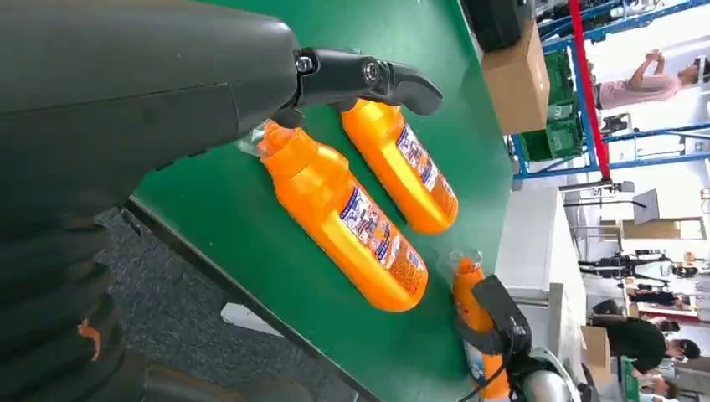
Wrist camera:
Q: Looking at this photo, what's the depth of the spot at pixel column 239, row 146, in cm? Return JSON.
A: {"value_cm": 31.4}
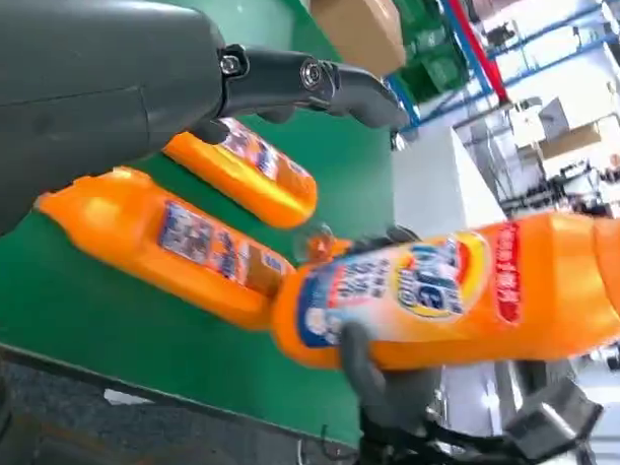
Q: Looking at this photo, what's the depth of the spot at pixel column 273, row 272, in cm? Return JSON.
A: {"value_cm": 44.5}
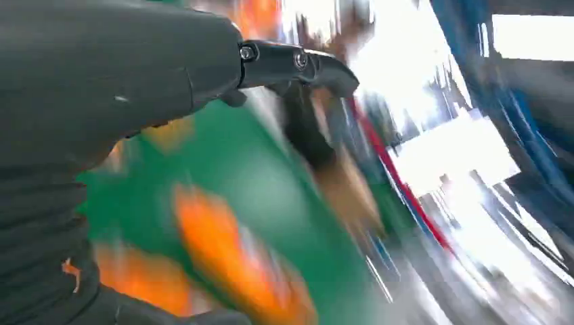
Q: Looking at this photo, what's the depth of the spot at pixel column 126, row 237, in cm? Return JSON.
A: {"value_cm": 33.6}
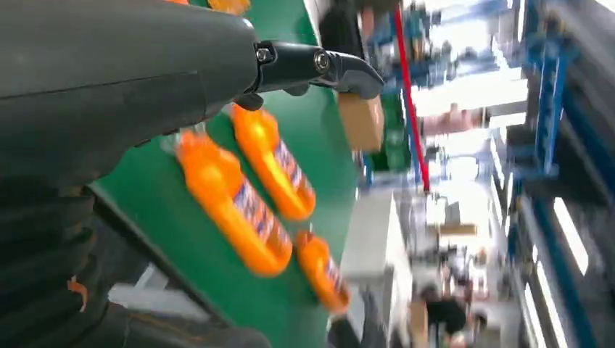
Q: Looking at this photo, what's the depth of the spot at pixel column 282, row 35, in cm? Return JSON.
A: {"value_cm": 74.3}
